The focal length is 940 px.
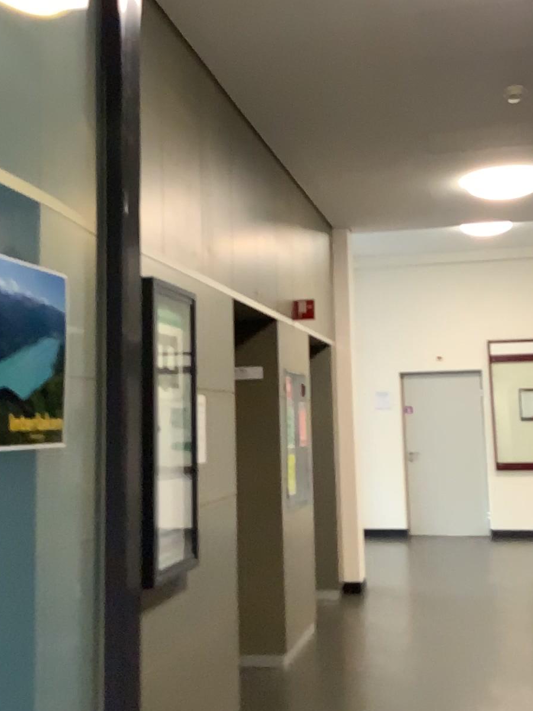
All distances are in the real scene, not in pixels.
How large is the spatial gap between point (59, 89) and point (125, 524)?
2.70 feet

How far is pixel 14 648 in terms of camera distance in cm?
147

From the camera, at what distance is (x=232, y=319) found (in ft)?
15.9

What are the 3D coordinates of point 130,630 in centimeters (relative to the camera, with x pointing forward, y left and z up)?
(175, 25, -50)

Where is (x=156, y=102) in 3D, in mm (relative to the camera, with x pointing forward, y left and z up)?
(3789, 449, 1033)

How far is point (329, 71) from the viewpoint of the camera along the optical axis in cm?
442

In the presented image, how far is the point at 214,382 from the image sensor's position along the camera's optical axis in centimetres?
446

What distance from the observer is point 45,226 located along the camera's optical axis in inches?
65.7

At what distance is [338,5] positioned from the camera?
3677 mm

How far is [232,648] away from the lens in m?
4.67

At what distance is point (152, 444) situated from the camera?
10.3 feet

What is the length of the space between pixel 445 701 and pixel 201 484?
1.69 metres

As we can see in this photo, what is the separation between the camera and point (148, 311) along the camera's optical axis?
3.29 metres

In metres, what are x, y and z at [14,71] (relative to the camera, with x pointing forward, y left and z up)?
(1.56, 0.42, 0.48)
